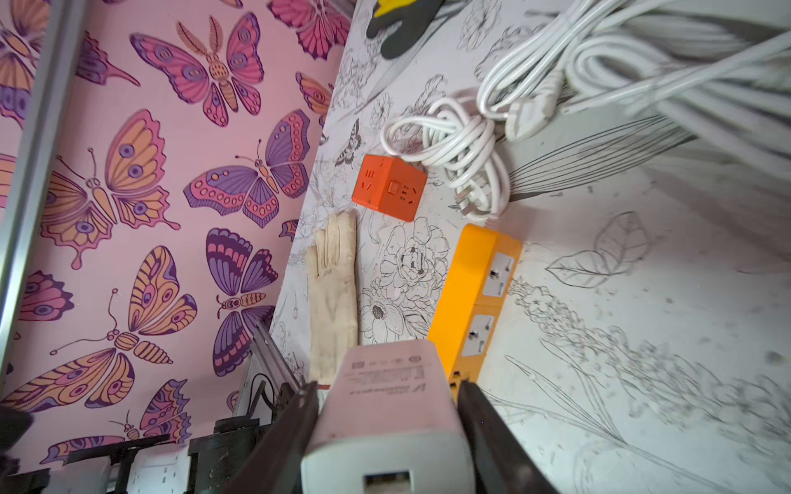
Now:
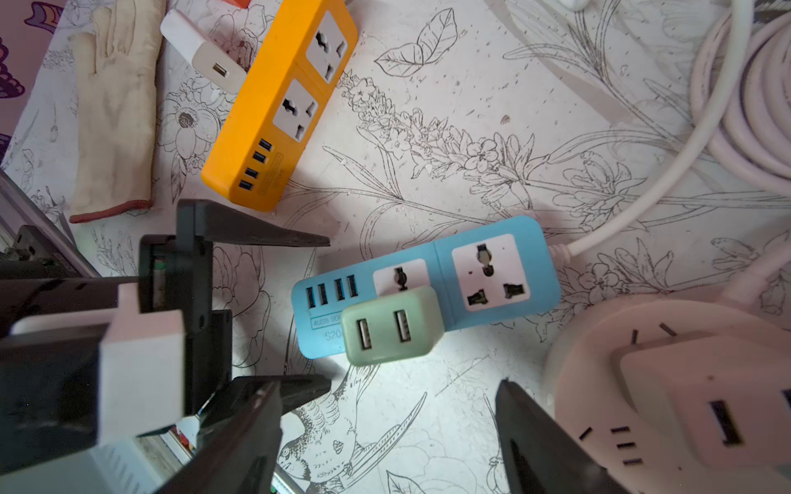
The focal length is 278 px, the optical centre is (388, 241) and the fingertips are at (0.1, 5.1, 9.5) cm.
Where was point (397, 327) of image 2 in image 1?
out of view
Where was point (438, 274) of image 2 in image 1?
out of view
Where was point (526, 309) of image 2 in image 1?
out of view
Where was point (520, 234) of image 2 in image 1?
out of view
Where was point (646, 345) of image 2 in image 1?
out of view
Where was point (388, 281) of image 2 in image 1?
out of view
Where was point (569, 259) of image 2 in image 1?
out of view
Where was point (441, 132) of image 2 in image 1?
[661, 361]
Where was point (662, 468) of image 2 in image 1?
out of view
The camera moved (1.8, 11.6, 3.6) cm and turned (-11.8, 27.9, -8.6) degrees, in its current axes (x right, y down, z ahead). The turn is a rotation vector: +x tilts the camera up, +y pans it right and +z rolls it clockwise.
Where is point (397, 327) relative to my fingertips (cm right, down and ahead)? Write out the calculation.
In image 1: out of view, so can't triangulate
Depth ≈ 12.0 cm
Right of the camera ≈ 0.4 cm
Down from the camera ≈ 3.4 cm
From the fingertips = (right, down, depth) - fingertips = (0.4, 3.4, 12.0) - (0.1, 5.1, 9.5) = (0.3, -1.7, 2.5) cm
Between the fingers? no
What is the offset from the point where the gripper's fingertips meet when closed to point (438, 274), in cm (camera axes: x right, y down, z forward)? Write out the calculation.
In image 1: out of view, so can't triangulate
Depth ≈ 16.1 cm
Right of the camera = (x - centre x) · depth / focal length = (438 - 388) · 16.1 / 278 = 2.9 cm
Down from the camera = (y - centre y) · depth / focal length = (274 - 241) · 16.1 / 278 = 1.9 cm
From the fingertips = (right, down, depth) - fingertips = (2.9, 1.9, 16.1) - (0.1, 5.1, 9.5) = (2.8, -3.2, 6.6) cm
Between the fingers? no
